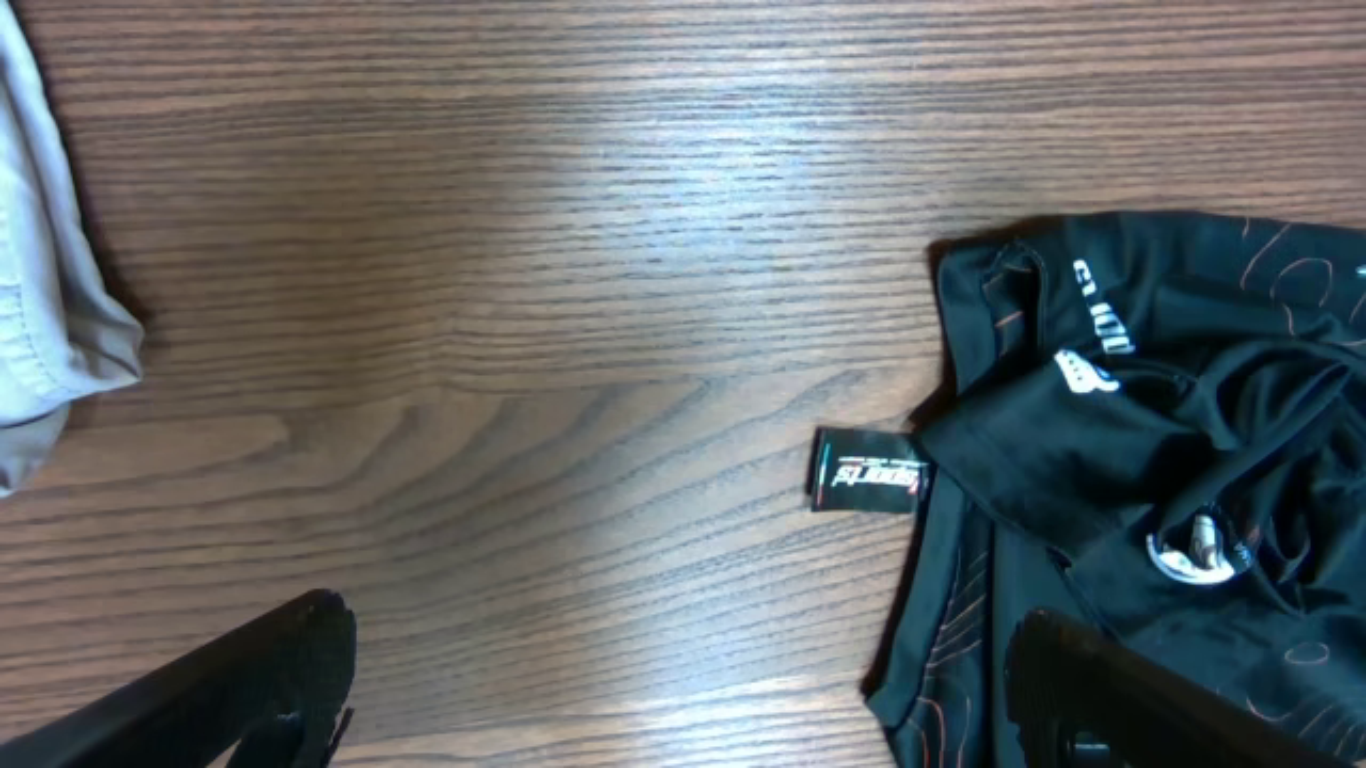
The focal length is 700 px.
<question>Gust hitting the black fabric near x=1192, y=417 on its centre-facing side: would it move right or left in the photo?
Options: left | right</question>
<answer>right</answer>
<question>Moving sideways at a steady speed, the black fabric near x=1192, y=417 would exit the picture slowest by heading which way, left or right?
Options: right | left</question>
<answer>left</answer>
